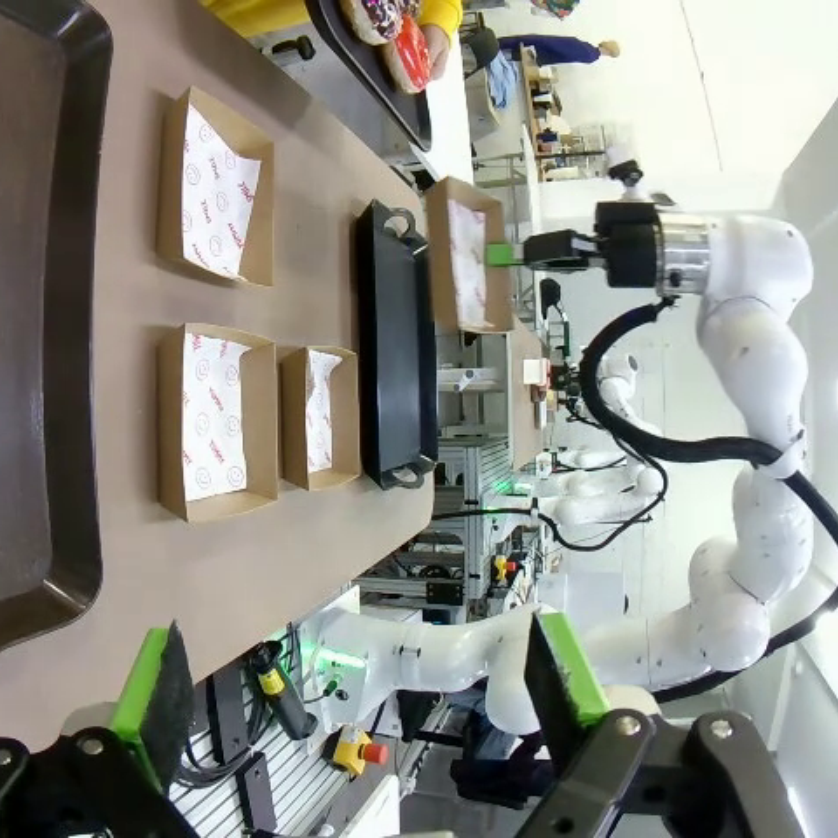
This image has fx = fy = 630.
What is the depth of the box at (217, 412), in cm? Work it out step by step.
Real size ≈ 15.7 cm
Endpoints: (217, 326), (219, 517)
Size in the image = √((219 - 217)² + (517 - 326)²) = 191 px
Depth = focal length · real size / size in the image = 630 · 15.7 / 191 = 51.8 cm
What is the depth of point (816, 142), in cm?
275.4
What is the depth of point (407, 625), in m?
1.018
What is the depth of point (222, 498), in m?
0.525
